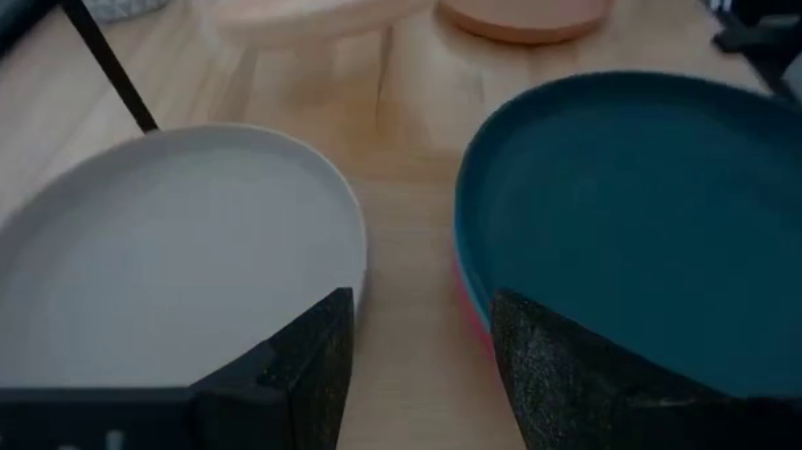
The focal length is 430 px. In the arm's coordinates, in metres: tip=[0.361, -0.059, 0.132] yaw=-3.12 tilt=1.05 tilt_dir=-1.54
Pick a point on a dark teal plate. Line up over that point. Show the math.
Dark teal plate: at (633, 195)
Spot straight below the gripper: (421, 419)
Offset right in the image ≈ 0.107 m
Offset up in the image ≈ 0.094 m
Image right, in the arm's axes = (cos(yaw), sin(yaw)) = (cos(-3.12), sin(-3.12)) = (-1.000, -0.022)
Image up, in the arm's axes = (-sin(yaw), cos(yaw)) = (0.022, -1.000)
Move = offset right × image right + offset up × image up = 0.107 × (-1.000, -0.022) + 0.094 × (0.022, -1.000) = (-0.105, -0.096) m
New position = tip + move = (0.361, -0.059) + (-0.105, -0.096) = (0.256, -0.155) m
Distance to move = √((-0.105)² + (-0.096)²) = 0.142 m
Already lined up (within 0.02 m)? 0.142 ≥ 0.02, so no
